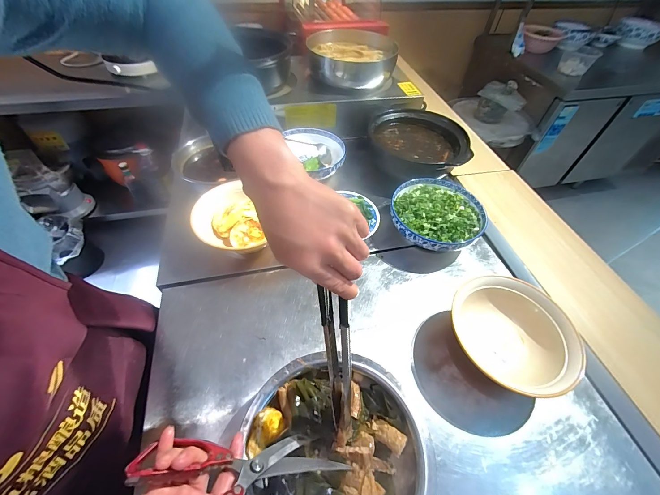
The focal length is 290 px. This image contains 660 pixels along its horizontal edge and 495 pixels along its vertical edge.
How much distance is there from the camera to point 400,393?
448 mm

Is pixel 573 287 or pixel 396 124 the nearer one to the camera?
pixel 573 287

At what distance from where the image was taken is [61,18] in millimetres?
212

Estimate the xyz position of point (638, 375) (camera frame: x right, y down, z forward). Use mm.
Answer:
(548, 227, 513)

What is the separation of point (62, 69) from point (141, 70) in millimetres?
460

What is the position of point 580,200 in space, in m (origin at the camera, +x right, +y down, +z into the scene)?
(1.678, -0.313, 1.934)

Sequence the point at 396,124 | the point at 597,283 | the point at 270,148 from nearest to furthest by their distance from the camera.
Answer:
the point at 270,148 → the point at 597,283 → the point at 396,124

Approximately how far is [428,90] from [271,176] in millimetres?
1158

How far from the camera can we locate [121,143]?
1462 millimetres

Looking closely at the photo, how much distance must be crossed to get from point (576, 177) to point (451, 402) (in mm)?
1864

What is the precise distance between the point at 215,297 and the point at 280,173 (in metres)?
0.424

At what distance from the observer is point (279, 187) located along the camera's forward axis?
259mm

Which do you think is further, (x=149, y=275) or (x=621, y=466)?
(x=149, y=275)

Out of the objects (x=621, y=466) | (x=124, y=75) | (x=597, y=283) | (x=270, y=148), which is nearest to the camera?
(x=270, y=148)

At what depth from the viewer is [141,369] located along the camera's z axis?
53.5 cm

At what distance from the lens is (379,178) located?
2.733 feet

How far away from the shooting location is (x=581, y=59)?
127.5 centimetres

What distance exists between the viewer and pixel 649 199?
1822 mm

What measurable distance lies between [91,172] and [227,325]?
1648 millimetres

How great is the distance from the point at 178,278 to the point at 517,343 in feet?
2.233

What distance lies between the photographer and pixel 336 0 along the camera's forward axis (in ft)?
4.088

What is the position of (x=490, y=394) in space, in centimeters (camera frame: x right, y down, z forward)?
(28.3, 25.8, 50.8)

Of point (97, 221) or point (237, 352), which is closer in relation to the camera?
point (237, 352)
